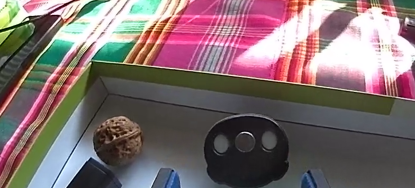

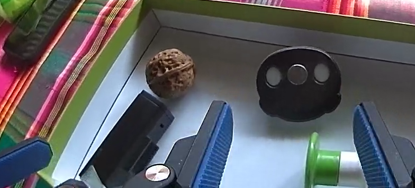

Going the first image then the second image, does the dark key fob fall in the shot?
no
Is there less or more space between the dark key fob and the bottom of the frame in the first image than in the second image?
less
